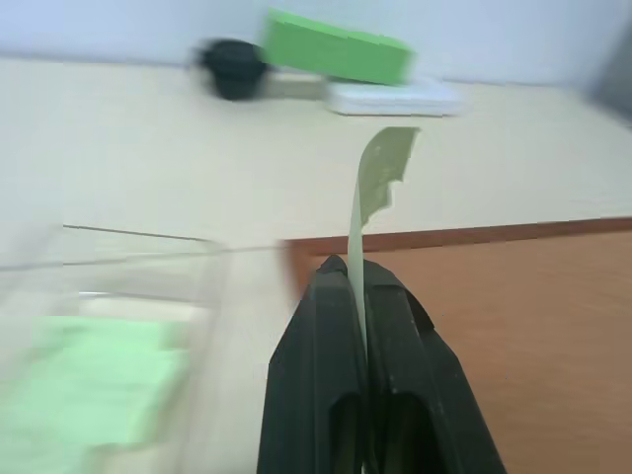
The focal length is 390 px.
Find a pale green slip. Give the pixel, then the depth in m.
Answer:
(100, 375), 0.184 m

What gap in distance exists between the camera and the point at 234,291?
0.241 meters

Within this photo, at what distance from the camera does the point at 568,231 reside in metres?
0.363

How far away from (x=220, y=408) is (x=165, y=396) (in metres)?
0.027

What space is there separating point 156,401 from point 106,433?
23 millimetres

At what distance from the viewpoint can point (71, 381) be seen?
180mm

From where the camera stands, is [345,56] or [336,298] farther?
[345,56]

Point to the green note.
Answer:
(380, 178)

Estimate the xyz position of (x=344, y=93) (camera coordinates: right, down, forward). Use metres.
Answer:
(0.034, -0.172, 0.456)

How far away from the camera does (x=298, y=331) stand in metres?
0.070

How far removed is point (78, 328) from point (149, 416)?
0.064 metres

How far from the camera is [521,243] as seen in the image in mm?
344

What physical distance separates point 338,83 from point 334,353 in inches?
18.01

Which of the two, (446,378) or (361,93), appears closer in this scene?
(446,378)

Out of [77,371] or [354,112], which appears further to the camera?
[354,112]

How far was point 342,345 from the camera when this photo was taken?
0.063 m

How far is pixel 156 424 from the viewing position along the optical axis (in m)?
0.174

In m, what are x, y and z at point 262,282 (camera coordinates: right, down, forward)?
(-0.034, 0.028, 0.251)

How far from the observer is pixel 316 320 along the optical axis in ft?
0.223
